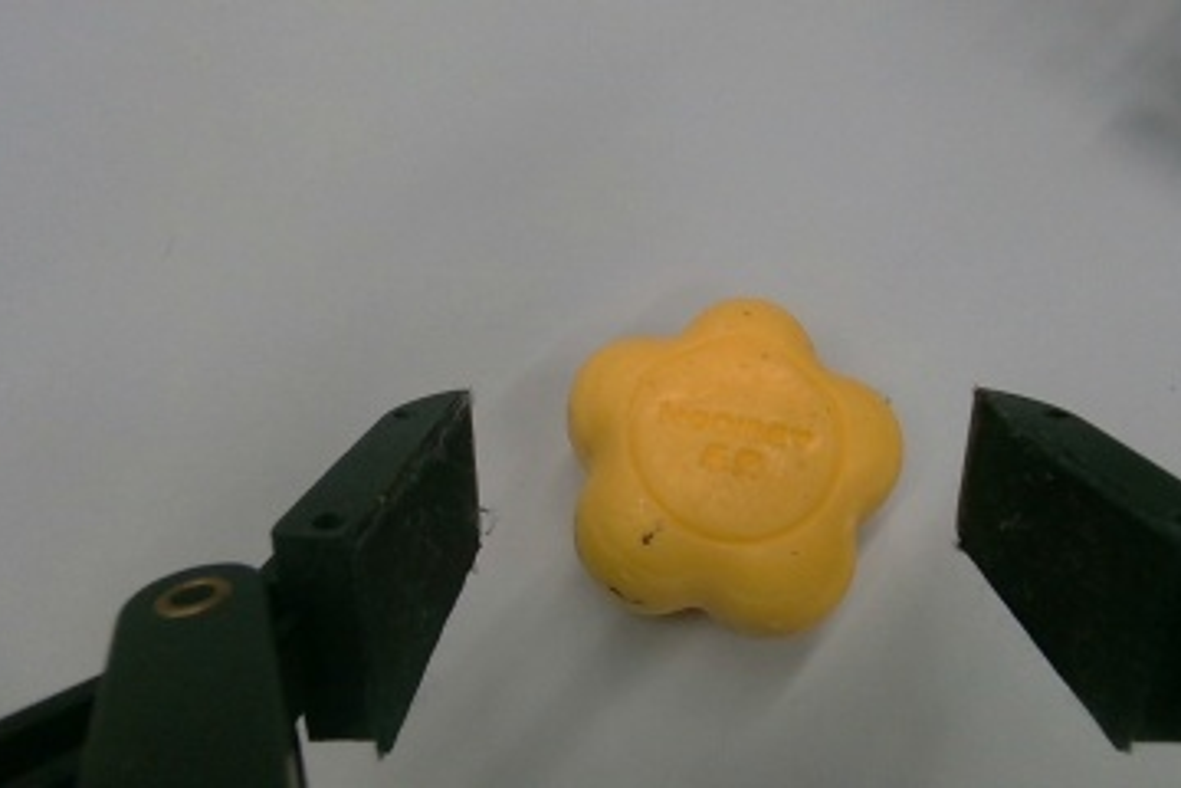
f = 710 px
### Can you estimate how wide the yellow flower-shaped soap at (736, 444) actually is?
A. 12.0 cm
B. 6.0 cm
B. 6.0 cm

